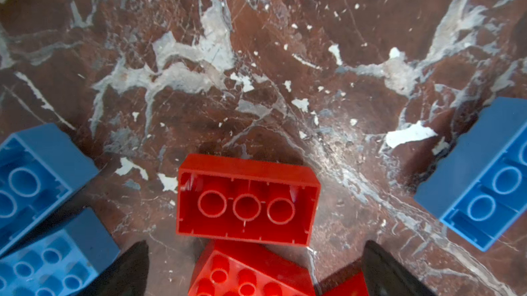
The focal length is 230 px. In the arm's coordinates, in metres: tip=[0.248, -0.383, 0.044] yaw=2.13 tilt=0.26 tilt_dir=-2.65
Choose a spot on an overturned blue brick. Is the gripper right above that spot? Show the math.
Overturned blue brick: pixel (504, 174)
Going straight down, the gripper lands at: (252, 234)
Offset right in the picture ≈ 0.120 m
Offset up in the picture ≈ 0.028 m
Picture right, in the arm's axes = (cos(yaw), sin(yaw)) = (cos(2.13), sin(2.13)) = (-0.531, 0.848)
Picture up, in the arm's axes = (-sin(yaw), cos(yaw)) = (-0.848, -0.531)
Move = offset right · picture right + offset up · picture up = 0.120 · (-0.531, 0.848) + 0.028 · (-0.848, -0.531) = (-0.087, 0.087) m
Target = tip + move = (0.248, -0.383) + (-0.087, 0.087) = (0.161, -0.296) m
Distance to move = √((-0.087)² + 0.087²) = 0.123 m
Lined up (within 0.02 m)? 0.123 ≥ 0.02, so no
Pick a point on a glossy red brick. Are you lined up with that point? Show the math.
Glossy red brick: pixel (251, 285)
Going straight down, the gripper lands at: (252, 234)
Offset right in the picture ≈ -0.001 m
Offset up in the picture ≈ -0.026 m
Picture right, in the arm's axes = (cos(yaw), sin(yaw)) = (cos(2.13), sin(2.13)) = (-0.531, 0.848)
Picture up, in the arm's axes = (-sin(yaw), cos(yaw)) = (-0.848, -0.531)
Move = offset right · picture right + offset up · picture up = -0.001 · (-0.531, 0.848) + (-0.026) · (-0.848, -0.531) = (0.023, 0.013) m
Target = tip + move = (0.248, -0.383) + (0.023, 0.013) = (0.271, -0.370) m
Distance to move = √(0.023² + 0.013²) = 0.026 m
Lined up (within 0.02 m)? 0.026 ≥ 0.02, so no
